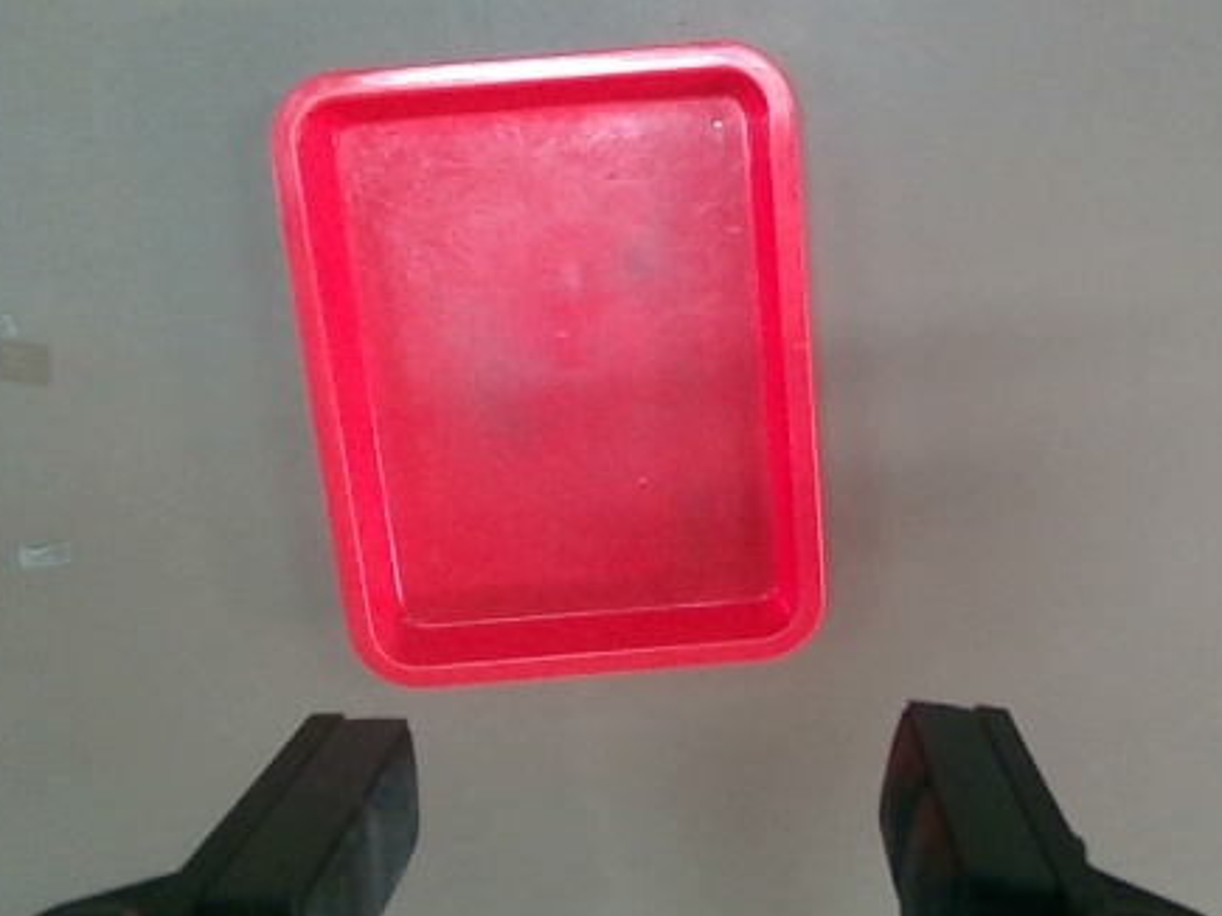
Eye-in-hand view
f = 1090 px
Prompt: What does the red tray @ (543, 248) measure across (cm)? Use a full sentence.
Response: The red tray @ (543, 248) has a width of 26.2 centimetres.

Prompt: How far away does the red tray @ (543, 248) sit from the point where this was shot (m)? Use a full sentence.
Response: The red tray @ (543, 248) lies at roughly 0.584 metres from the camera.

